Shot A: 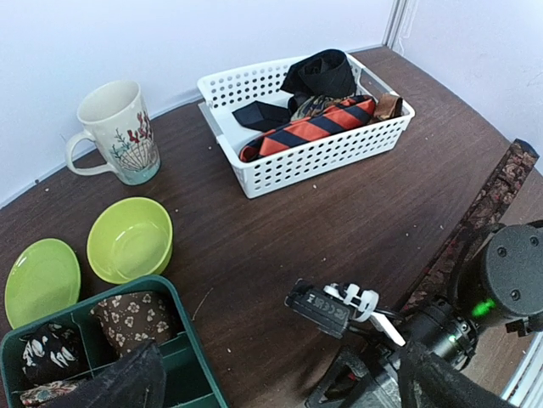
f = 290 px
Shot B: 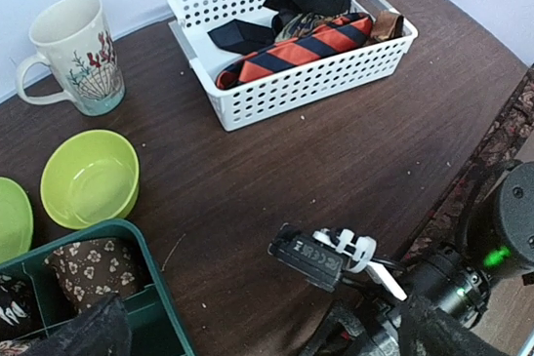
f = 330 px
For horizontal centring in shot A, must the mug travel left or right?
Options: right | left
right

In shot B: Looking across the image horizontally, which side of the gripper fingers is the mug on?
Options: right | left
left

